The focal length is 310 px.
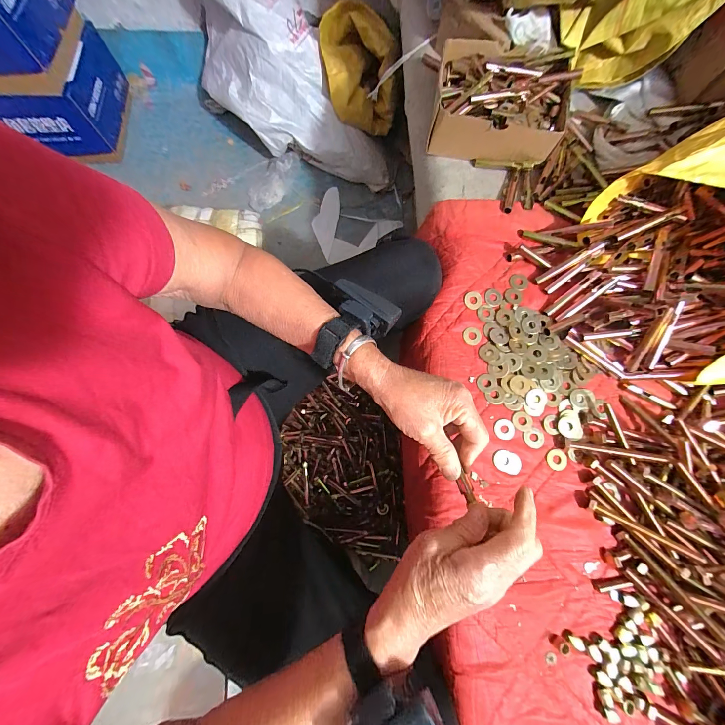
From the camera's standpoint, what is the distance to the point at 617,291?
406 millimetres

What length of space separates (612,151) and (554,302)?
0.990 feet

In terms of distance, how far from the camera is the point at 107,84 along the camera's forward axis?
35.94 inches

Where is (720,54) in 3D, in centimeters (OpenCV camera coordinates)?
(49.9, -42.9, 43.1)

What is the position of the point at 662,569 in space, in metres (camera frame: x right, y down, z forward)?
(0.319, 0.221, 0.329)

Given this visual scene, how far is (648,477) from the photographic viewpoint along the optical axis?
13.68 inches

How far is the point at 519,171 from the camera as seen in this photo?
48.3 cm

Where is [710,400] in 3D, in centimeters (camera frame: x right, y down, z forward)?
(43.0, 4.7, 38.1)

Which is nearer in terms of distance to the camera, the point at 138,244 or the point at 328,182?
the point at 138,244

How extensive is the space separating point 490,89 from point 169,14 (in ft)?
3.45

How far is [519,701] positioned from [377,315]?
1.372 feet

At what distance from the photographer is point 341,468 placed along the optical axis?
2.288 ft

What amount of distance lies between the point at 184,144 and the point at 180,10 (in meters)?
0.33

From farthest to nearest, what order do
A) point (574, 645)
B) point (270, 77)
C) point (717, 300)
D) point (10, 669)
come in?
point (270, 77) > point (717, 300) > point (574, 645) > point (10, 669)

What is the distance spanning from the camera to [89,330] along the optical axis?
182 millimetres

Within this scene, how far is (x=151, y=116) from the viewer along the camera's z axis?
104.3 centimetres

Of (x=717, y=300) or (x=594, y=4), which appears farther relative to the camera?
(x=594, y=4)

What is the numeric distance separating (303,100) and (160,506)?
38.90 inches

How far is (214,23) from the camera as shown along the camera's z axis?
2.919 feet

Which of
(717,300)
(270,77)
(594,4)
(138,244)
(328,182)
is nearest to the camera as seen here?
(138,244)

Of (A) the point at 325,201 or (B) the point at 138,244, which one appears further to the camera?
(A) the point at 325,201

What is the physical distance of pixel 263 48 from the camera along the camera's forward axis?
0.77 meters

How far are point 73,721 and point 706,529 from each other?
55.4 centimetres
